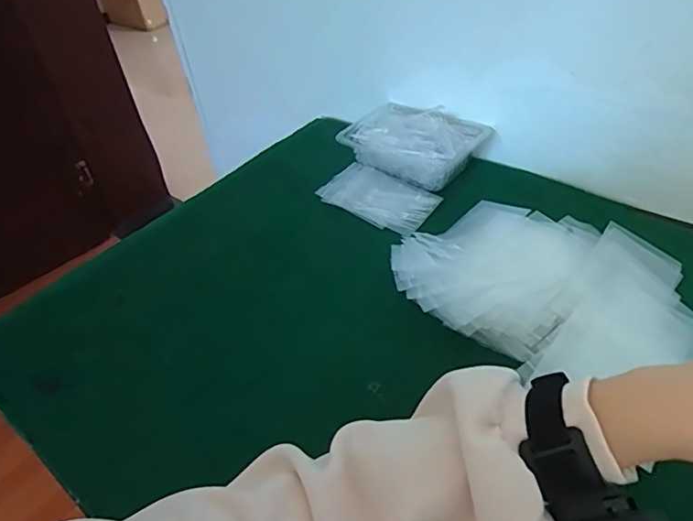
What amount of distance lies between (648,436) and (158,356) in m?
0.549

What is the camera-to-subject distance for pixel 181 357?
68.2cm

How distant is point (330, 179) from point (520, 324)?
0.346 metres

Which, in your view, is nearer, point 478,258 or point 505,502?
point 505,502

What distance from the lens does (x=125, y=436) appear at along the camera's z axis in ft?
2.240

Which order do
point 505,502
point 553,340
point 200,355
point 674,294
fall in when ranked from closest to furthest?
point 505,502 → point 553,340 → point 674,294 → point 200,355

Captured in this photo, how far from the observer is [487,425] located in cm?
29.9

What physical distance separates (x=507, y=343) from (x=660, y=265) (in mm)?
199

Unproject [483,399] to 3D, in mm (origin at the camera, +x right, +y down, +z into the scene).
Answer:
(80, 81, 316)

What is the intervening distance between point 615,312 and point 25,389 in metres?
0.620

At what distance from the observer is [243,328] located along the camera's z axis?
0.710 meters

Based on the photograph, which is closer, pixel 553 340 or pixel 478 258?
pixel 553 340

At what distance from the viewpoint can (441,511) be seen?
30.6cm

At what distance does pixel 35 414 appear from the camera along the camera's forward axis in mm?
618

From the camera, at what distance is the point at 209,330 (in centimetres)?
69.1

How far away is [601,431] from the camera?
284mm

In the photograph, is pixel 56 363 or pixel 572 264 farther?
pixel 56 363

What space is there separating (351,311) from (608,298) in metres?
0.349

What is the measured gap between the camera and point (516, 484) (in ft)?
0.945

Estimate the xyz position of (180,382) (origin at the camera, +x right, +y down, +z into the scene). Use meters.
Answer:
(-0.216, 0.158, 0.697)

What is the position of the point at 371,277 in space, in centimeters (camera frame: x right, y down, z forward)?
(3.4, 2.4, 75.2)

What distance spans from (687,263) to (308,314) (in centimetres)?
44.6

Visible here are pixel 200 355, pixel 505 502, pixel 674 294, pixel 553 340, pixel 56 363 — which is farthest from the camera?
pixel 200 355
